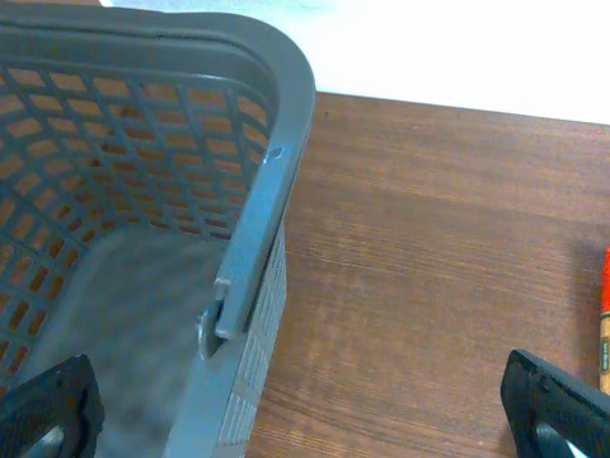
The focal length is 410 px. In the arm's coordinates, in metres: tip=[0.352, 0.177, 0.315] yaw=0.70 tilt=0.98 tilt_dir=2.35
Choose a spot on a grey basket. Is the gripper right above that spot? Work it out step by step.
Grey basket: pixel (95, 121)
Going straight down, the gripper lands at: (339, 441)
Offset right in the picture: about -0.183 m
Offset up in the picture: about 0.220 m
Picture right, in the arm's axes = (cos(yaw), sin(yaw)) = (cos(0.70), sin(0.70)) = (0.765, 0.644)
Picture up, in the arm's axes = (-sin(yaw), cos(yaw)) = (-0.644, 0.765)
Move = offset right * picture right + offset up * picture up = -0.183 * (0.765, 0.644) + 0.220 * (-0.644, 0.765) = (-0.282, 0.050) m
Goal = tip + move = (0.352, 0.177) + (-0.282, 0.050) = (0.070, 0.227) m
Length of the move = sqrt((-0.282)^2 + 0.050^2) = 0.286 m
Lined up (within 0.02 m)? 0.286 >= 0.02, so no
